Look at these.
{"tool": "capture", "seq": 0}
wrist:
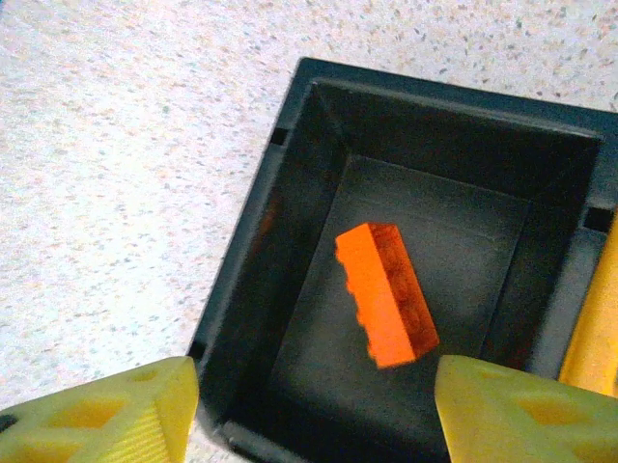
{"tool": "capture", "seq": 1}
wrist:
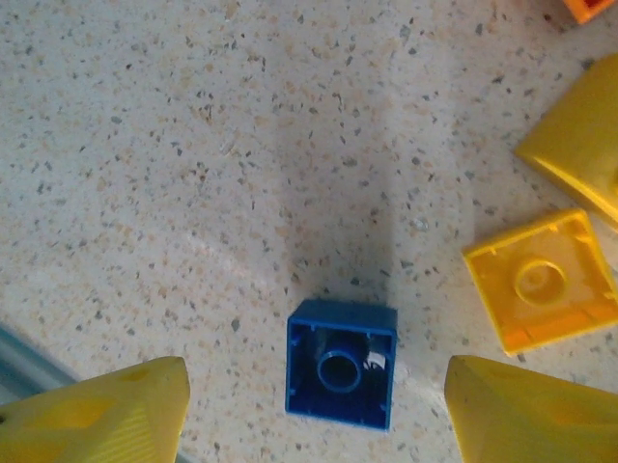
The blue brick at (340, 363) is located 3 centimeters from the end effector's fingertips.
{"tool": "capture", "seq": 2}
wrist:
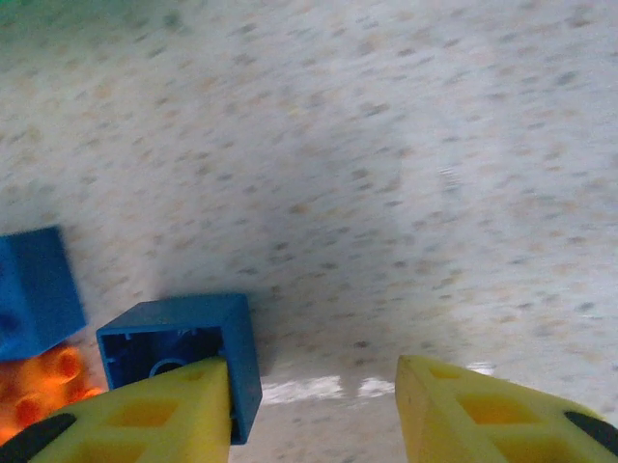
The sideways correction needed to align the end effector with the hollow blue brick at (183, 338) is 3 centimeters to the left.
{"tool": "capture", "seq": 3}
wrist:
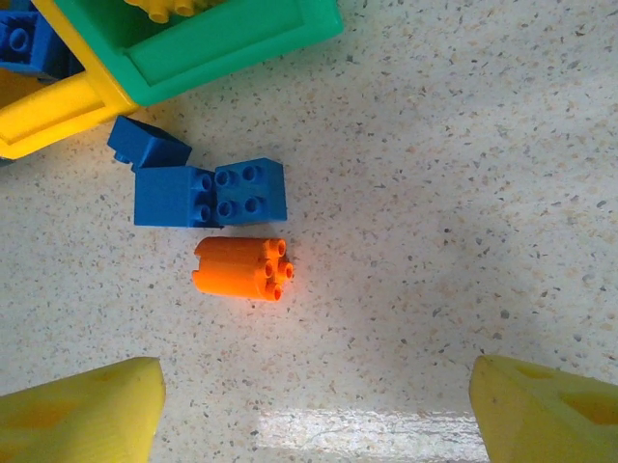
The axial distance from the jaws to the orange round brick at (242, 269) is 9 centimeters.
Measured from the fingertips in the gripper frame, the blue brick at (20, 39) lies 17 centimeters to the left, 8 centimeters up and 18 centimeters forward.
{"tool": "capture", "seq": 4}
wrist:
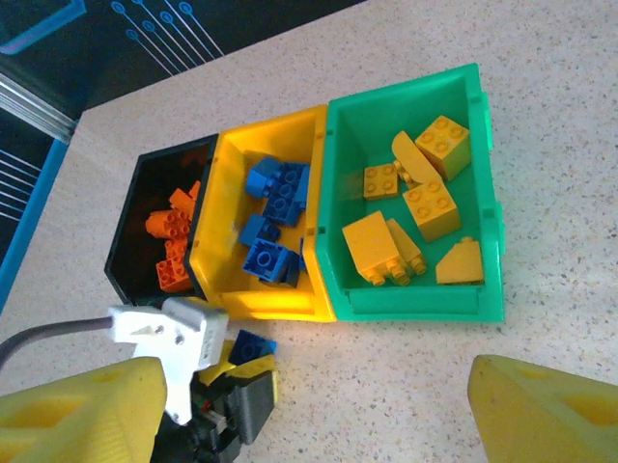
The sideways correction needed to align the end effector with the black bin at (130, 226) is 20 centimeters to the left.
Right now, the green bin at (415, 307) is 19 centimeters from the gripper tips.
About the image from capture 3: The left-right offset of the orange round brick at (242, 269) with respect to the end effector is 3 centimeters to the left.
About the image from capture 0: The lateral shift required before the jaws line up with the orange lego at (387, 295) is 3 centimeters to the right.
